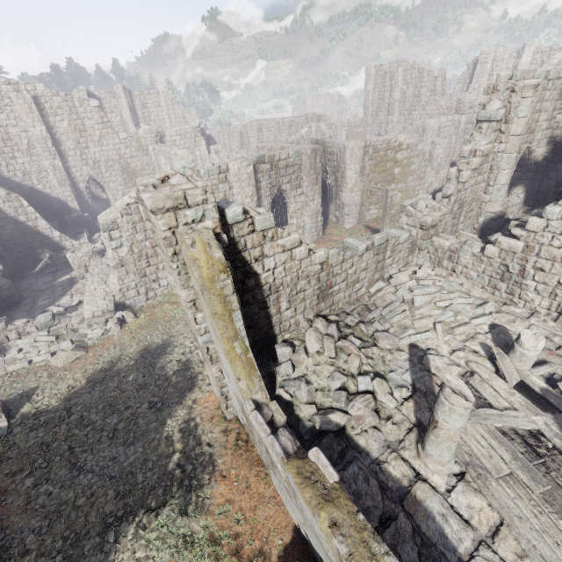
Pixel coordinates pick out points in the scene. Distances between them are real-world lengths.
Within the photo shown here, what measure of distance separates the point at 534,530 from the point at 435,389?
298cm

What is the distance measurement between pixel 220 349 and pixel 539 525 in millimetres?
6887

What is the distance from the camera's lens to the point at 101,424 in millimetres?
9570

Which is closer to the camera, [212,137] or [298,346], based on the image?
[298,346]

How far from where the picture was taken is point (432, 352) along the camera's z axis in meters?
8.53

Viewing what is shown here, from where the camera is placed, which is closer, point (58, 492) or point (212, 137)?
point (58, 492)

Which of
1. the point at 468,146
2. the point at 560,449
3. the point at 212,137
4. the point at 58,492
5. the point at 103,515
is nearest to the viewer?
the point at 560,449

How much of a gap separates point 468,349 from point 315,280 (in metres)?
5.03

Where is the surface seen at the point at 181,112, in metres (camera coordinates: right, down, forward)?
(-11.60, -19.58, 32.72)

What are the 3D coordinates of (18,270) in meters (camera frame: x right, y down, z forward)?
(-18.69, -0.78, 19.97)

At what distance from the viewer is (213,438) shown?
8664 mm

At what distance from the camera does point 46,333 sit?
13.4 m

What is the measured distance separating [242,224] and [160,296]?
36.7ft

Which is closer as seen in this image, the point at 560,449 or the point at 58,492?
the point at 560,449

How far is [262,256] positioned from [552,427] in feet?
25.1

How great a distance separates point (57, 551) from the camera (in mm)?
6777

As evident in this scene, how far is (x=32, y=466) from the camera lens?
8625mm

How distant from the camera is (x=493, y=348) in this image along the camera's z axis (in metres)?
7.82

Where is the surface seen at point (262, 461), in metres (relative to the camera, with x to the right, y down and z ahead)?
(-0.51, 5.07, 7.89)

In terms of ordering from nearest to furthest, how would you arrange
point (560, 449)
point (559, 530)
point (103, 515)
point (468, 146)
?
point (559, 530)
point (560, 449)
point (103, 515)
point (468, 146)

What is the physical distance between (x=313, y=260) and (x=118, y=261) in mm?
10540

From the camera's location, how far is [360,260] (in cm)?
1026

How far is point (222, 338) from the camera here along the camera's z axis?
6.45 metres
